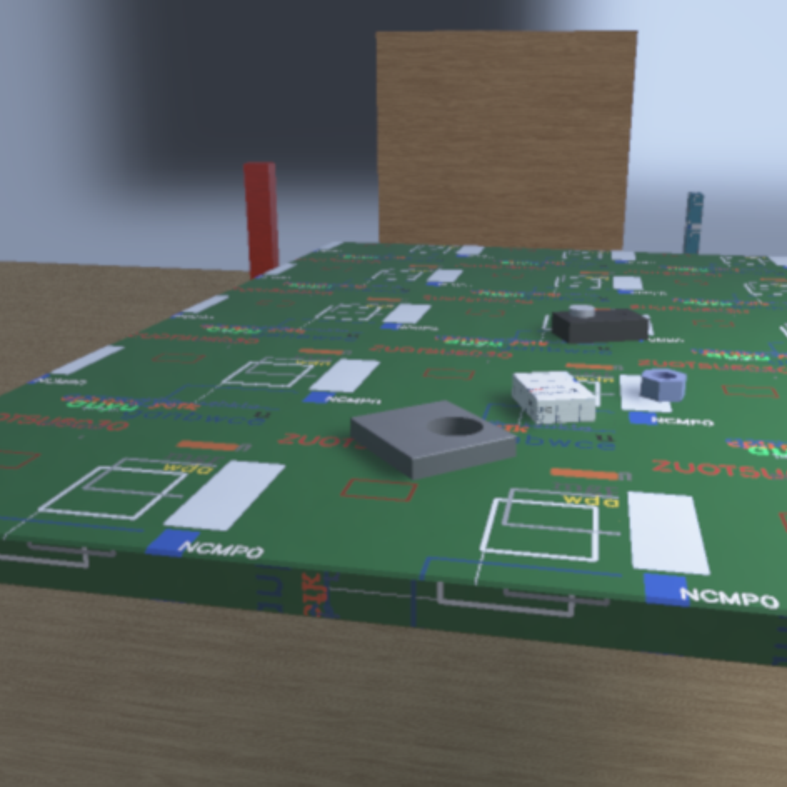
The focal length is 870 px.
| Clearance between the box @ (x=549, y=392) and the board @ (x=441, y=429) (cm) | 4.9 |
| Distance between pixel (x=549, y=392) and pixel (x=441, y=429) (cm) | 9.0 |
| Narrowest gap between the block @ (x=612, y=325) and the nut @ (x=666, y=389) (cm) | 15.2 |
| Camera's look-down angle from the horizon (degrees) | 18 |
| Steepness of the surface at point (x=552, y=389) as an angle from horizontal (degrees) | 0 |
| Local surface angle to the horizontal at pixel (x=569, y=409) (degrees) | 90 |
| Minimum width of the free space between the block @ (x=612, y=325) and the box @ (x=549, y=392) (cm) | 16.1 |
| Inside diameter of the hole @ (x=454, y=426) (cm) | 3.8 |
